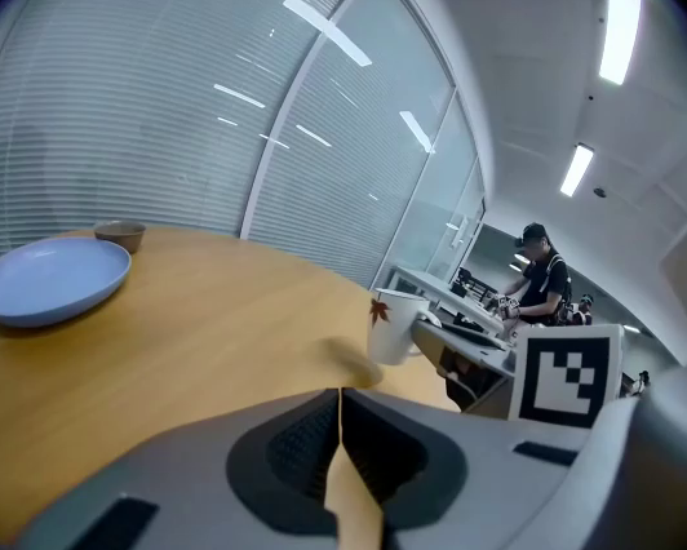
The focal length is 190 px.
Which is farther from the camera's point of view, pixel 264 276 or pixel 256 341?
pixel 264 276

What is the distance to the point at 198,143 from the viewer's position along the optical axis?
483 millimetres

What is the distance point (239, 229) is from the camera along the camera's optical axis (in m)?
0.713

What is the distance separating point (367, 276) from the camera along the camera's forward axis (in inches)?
56.98

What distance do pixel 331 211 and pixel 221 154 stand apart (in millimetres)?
548

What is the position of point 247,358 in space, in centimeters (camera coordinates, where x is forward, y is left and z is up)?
(19.1, 10.8, -9.2)

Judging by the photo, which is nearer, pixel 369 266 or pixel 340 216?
pixel 340 216

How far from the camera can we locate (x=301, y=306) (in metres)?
0.358

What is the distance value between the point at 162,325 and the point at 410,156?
1439 millimetres

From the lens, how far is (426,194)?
1.499 meters

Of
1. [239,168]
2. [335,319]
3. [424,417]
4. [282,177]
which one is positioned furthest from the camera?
[282,177]

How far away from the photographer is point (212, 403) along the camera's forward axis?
0.410 ft

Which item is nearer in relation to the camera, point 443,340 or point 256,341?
point 443,340

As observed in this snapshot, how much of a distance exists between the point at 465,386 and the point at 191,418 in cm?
22.4

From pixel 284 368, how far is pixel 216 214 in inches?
26.55

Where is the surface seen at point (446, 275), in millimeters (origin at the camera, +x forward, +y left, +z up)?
(3032, -1700, 13)

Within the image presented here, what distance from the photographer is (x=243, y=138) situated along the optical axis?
22.53 inches

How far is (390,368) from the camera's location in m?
0.279

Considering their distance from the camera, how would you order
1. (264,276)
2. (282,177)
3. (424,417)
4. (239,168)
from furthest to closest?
(282,177)
(239,168)
(264,276)
(424,417)

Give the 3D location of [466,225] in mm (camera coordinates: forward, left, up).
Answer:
(2672, -1859, 783)

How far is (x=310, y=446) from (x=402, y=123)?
4.517ft

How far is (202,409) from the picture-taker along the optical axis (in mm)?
115

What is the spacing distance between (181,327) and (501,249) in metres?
4.443
